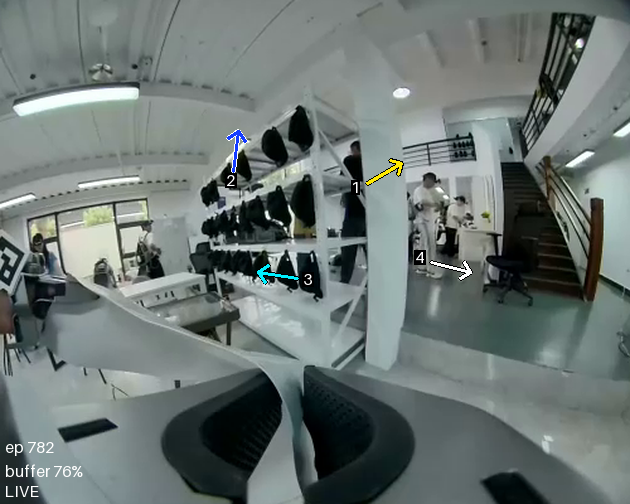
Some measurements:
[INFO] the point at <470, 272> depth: 9.1 feet.
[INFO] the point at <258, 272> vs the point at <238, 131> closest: The point at <258, 272>.
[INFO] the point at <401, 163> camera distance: 4.1 feet.
